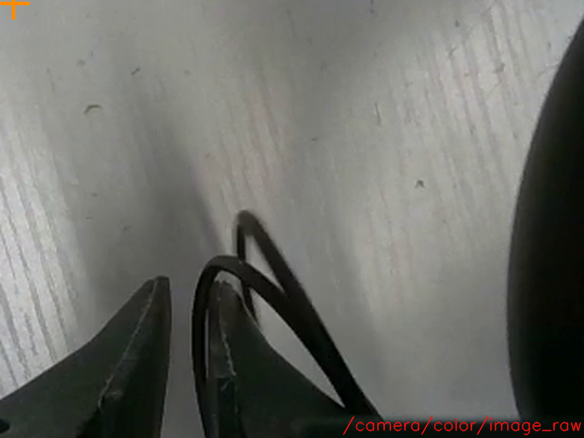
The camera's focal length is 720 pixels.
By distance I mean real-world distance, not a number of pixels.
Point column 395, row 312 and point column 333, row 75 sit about 5 cm from each other.
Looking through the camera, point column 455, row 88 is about 16 cm away.
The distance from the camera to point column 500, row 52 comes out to 16 cm.
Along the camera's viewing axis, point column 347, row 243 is 16 cm out.
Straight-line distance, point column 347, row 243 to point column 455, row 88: 4 cm.
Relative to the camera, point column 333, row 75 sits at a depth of 15 cm.
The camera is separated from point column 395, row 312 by 16 cm.
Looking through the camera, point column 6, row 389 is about 15 cm away.
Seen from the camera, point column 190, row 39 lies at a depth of 15 cm.
